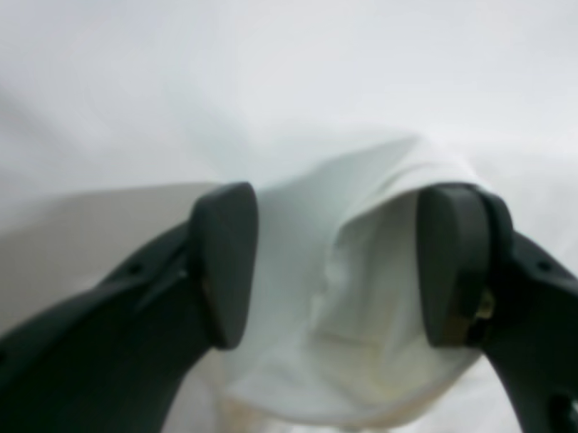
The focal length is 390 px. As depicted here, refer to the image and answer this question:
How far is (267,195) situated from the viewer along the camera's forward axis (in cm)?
12.7

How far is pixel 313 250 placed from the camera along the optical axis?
11.7 centimetres

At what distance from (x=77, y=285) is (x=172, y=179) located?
0.156ft

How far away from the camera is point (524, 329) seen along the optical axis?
7.2cm

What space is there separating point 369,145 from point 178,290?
0.237 ft

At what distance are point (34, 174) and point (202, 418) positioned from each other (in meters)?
0.097

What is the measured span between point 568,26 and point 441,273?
0.092 m

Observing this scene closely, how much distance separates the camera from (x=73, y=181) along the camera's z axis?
130 mm

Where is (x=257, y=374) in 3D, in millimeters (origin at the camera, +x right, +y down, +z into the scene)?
(-9, 50, 124)

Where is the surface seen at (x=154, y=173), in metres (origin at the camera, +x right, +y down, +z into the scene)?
(-0.041, -0.013, 0.128)

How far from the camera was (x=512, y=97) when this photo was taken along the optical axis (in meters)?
0.115

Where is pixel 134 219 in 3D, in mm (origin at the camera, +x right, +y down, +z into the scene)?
(-48, 1, 131)

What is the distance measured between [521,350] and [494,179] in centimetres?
6.5

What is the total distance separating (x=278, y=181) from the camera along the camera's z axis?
0.125m

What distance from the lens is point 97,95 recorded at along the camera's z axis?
0.412 ft

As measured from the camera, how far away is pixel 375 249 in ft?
0.370

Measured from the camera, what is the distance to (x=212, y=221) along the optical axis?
0.295 ft

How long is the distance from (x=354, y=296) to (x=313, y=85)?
0.215 ft
